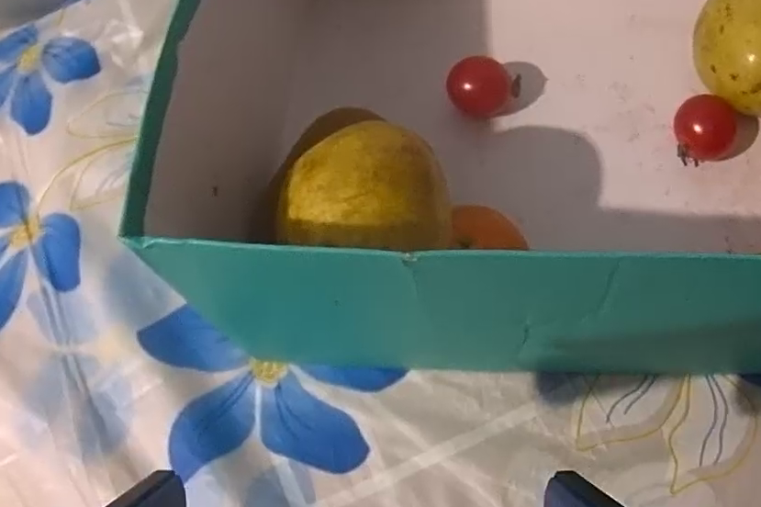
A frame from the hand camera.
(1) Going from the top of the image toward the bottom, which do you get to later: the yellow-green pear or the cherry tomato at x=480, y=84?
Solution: The yellow-green pear.
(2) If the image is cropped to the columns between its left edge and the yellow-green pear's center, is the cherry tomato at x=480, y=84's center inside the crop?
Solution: No.
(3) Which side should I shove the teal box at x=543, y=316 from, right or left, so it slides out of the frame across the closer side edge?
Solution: Left.
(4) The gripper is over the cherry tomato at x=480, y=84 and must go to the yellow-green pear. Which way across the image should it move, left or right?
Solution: Left.
